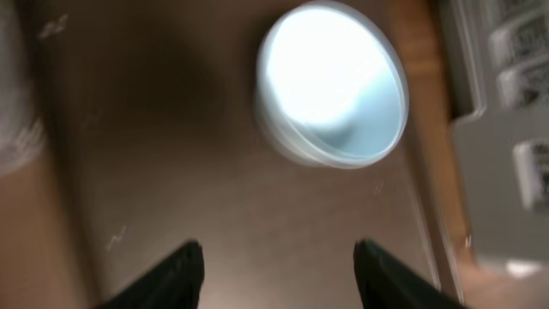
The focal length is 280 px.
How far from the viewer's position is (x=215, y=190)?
0.211 metres

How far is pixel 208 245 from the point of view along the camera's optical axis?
0.674 ft

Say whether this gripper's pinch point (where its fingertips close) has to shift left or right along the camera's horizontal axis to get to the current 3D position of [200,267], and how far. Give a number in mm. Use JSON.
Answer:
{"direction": "left", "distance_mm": 25}

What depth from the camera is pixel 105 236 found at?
182 millimetres

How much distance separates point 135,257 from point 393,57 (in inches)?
11.64

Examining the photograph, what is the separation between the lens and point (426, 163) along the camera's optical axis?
0.935 feet

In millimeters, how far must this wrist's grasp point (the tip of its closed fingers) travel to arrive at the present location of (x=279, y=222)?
134

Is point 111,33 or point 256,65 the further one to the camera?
point 256,65

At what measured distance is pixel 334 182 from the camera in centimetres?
25.0

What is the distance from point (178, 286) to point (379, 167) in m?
0.234

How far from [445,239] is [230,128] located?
23.8 centimetres

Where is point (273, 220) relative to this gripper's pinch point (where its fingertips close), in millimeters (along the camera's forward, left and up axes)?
(130, 2, -19)

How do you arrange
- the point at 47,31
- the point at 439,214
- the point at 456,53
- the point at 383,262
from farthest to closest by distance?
the point at 456,53
the point at 439,214
the point at 47,31
the point at 383,262

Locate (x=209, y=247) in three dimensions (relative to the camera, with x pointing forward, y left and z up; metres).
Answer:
(0.206, 0.050, -0.068)

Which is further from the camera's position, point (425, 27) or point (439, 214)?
point (425, 27)

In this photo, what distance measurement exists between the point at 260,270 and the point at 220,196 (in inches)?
2.61

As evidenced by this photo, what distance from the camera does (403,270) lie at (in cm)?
6.8

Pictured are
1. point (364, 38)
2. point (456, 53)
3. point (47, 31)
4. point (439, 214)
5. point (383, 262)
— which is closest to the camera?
point (383, 262)

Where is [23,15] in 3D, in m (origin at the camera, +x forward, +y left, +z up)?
(0.174, 0.160, 0.088)

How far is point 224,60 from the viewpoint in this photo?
223 mm

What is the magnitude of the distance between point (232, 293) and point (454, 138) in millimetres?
283

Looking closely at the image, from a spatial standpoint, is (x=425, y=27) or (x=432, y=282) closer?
(x=432, y=282)

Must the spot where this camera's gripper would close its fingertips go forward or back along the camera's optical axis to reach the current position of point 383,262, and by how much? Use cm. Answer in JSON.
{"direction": "back", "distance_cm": 2.3}

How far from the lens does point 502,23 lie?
0.863ft

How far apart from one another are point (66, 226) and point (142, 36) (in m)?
0.139

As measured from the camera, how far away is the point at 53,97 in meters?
0.178

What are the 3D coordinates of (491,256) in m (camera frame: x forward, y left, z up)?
(0.289, -0.225, -0.106)
